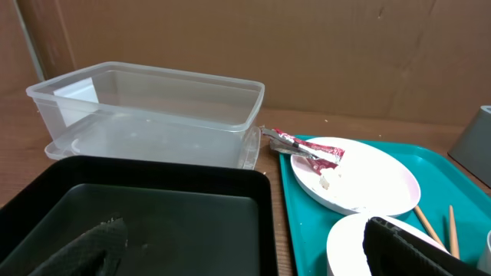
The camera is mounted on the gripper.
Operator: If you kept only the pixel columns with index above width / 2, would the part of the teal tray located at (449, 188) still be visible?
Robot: Yes
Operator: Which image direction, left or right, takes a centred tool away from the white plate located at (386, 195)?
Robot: Left
